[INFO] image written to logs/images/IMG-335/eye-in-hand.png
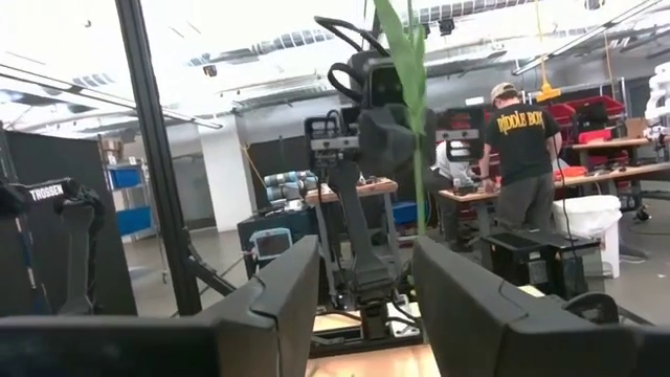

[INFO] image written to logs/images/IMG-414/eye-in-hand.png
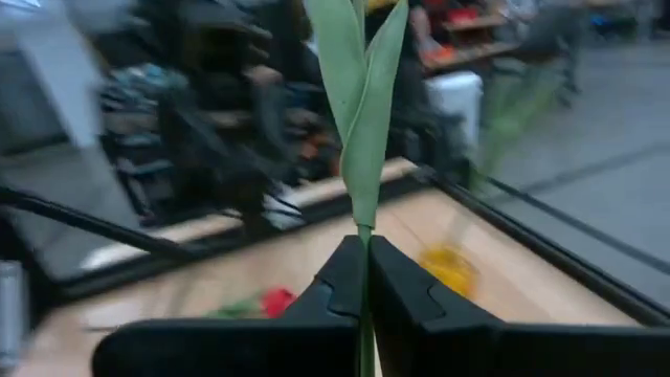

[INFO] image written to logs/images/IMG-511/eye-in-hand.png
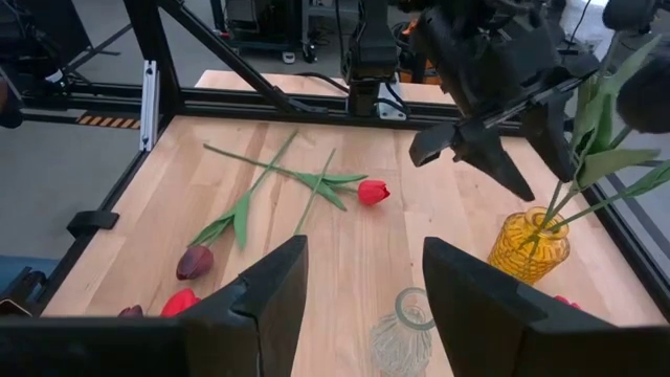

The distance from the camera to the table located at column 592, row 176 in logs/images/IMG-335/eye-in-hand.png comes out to 2.8m.
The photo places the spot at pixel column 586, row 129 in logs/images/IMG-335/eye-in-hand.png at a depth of 3.8m.
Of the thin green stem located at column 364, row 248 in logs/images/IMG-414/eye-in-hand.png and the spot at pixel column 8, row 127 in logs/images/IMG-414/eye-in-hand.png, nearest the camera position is the thin green stem located at column 364, row 248 in logs/images/IMG-414/eye-in-hand.png.
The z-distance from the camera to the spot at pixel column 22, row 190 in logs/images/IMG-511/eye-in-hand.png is 1.6m.
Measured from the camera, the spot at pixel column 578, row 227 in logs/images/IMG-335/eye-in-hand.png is 2.5m away.
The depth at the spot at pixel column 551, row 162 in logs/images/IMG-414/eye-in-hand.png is 2.5m.
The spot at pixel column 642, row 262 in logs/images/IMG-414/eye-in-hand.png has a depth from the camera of 1.5m.
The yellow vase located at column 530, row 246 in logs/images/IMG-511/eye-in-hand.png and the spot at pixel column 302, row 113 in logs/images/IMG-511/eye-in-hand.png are 0.4m apart.
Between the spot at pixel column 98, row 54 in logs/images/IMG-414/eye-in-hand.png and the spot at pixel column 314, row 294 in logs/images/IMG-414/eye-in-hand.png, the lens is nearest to the spot at pixel column 314, row 294 in logs/images/IMG-414/eye-in-hand.png.
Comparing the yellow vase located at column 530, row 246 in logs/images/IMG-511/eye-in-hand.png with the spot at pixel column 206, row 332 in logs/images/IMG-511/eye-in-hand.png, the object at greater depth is the yellow vase located at column 530, row 246 in logs/images/IMG-511/eye-in-hand.png.
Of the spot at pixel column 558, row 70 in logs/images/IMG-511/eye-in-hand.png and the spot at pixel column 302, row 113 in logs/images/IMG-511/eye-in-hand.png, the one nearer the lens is the spot at pixel column 558, row 70 in logs/images/IMG-511/eye-in-hand.png.
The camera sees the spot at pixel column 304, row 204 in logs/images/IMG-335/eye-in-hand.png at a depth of 2.8m.
